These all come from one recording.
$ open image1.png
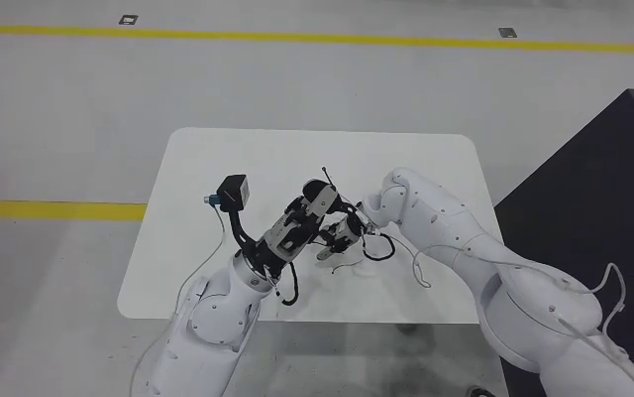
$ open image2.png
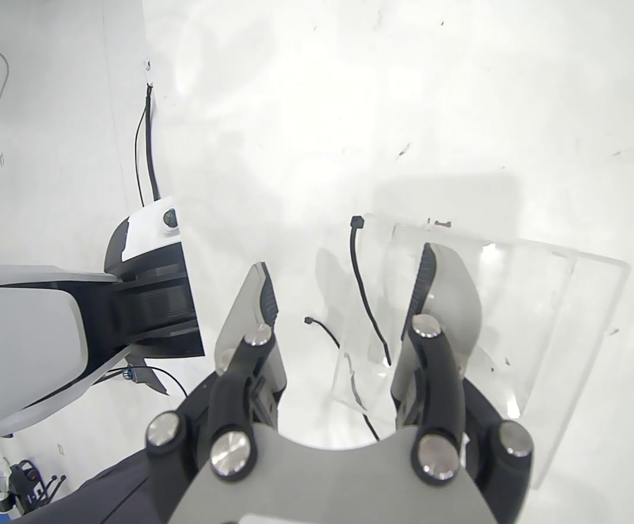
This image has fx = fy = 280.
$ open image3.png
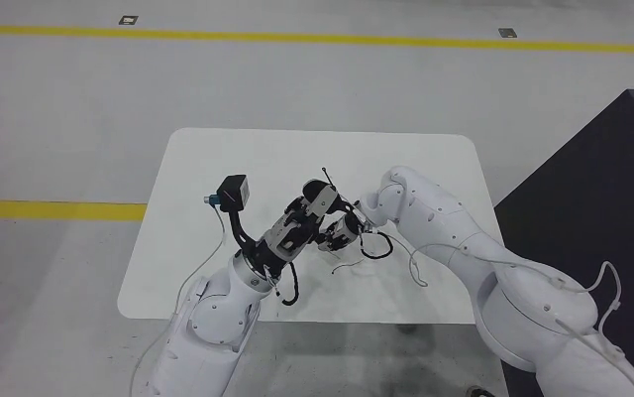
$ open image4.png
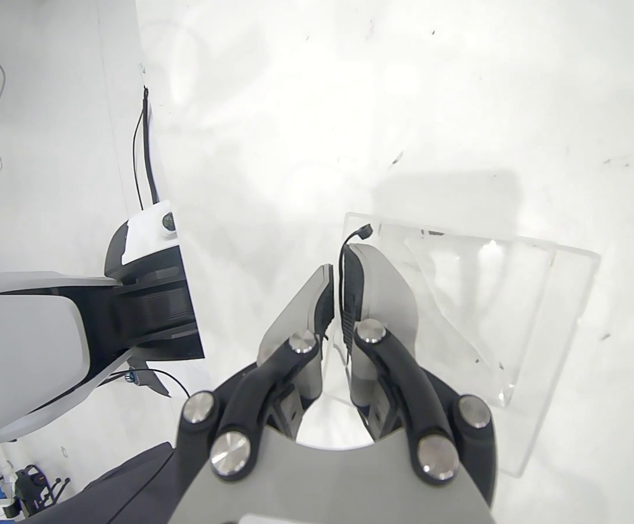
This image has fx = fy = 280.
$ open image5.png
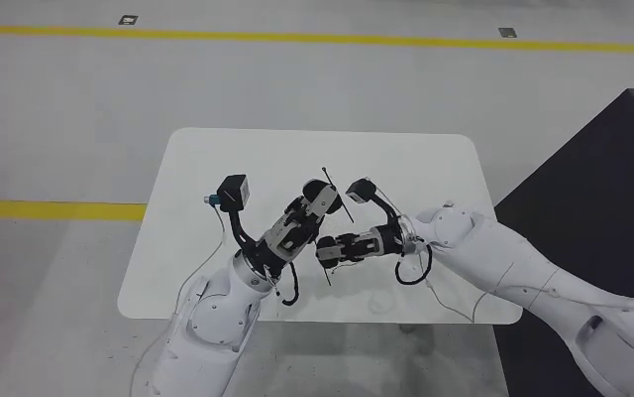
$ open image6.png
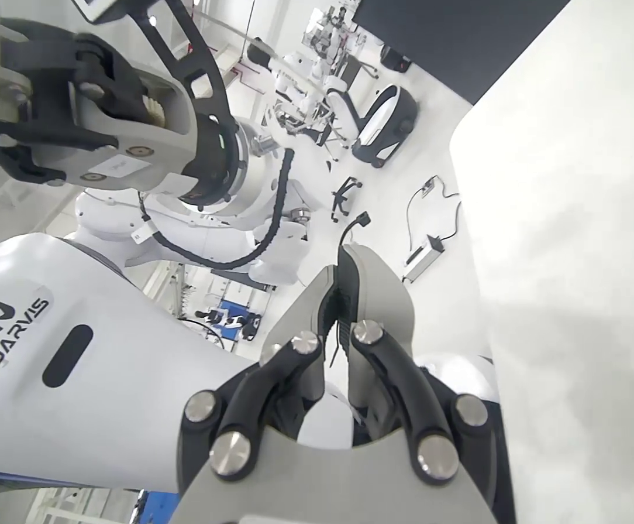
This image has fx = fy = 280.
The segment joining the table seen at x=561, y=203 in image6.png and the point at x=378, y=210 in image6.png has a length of 85 in.
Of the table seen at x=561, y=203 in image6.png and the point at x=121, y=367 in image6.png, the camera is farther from the point at x=121, y=367 in image6.png.
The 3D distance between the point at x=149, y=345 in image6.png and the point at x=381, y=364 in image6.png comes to 15 in.
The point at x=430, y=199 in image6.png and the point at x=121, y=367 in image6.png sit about 70 in from each other.
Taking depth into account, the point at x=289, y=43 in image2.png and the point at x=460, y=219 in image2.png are 6 in apart.
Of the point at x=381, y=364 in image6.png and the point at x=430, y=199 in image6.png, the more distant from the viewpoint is the point at x=430, y=199 in image6.png.
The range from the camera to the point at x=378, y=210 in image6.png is 94 in.
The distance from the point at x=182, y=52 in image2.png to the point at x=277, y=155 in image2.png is 5 in.
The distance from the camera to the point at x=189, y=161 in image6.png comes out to 6 in.
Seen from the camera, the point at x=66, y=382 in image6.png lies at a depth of 11 in.
